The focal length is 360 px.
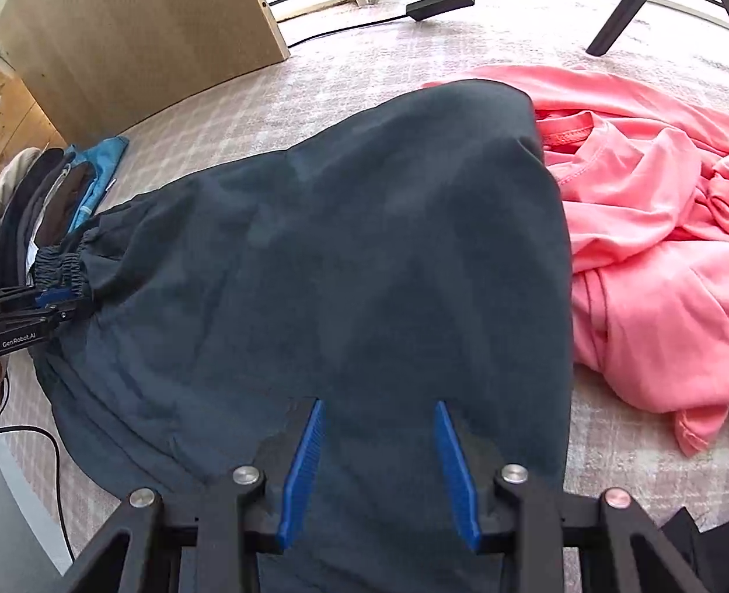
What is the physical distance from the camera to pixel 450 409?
104mm

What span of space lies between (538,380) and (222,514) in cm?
10.1

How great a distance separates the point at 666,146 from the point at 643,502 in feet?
0.577

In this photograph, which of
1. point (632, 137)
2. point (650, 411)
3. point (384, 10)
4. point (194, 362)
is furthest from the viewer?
point (384, 10)

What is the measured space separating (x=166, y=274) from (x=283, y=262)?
110 mm

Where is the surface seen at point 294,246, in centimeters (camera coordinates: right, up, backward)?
(-3.5, 2.5, -17.8)

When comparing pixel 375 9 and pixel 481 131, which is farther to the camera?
pixel 375 9

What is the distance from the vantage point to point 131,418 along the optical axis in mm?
195

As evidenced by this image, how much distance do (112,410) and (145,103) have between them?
435mm

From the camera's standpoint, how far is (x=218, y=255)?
211mm

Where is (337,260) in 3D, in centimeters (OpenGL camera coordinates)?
(-1.2, 1.6, -16.1)

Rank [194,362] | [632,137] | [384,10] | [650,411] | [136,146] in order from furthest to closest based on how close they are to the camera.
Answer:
1. [136,146]
2. [384,10]
3. [194,362]
4. [632,137]
5. [650,411]

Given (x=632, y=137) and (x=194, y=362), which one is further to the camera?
(x=194, y=362)

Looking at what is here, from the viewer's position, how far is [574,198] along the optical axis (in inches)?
5.47

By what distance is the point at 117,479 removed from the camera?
18.2 cm

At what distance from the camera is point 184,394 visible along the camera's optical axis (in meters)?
0.190

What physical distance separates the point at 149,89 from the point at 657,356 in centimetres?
59.1

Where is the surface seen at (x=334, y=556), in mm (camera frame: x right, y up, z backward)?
(-14, -112, -126)

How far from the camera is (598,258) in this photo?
12.1 centimetres

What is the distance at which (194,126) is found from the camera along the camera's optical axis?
341 mm

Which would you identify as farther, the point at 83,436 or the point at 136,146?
the point at 136,146

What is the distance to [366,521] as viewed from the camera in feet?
0.420

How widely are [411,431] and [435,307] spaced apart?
0.048 m
